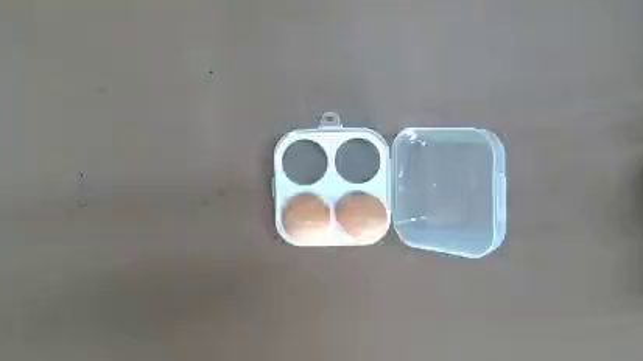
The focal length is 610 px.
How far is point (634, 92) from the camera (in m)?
0.552
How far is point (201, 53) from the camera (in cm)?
55.4
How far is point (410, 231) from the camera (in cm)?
53.7
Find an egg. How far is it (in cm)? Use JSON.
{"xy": [361, 213], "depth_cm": 52.3}
